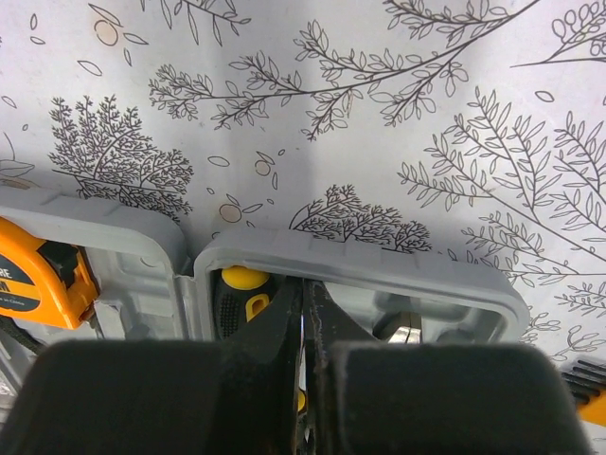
The real-world distance between the spot at column 184, row 37 and the spot at column 380, row 318 is approximately 12.9 centimeters.
The Euclidean distance from the spot at column 216, row 198 to the spot at column 528, row 96 measures 11.0 centimeters.
The spot at column 383, row 73 has a depth from the camera of 10.9 centimeters.
Seen from the camera, the spot at column 528, row 96 lies at a depth of 10.6 centimeters.
The spot at column 80, row 172 lies at roughly 14.8 centimeters from the camera.
Straight-line distance, the spot at column 166, row 146 to the spot at column 383, row 73: 8.0 centimeters.
The z-distance from the camera to the spot at column 216, row 198 is 14.5 centimeters.
The depth of the spot at column 184, row 37 is 11.2 centimeters.
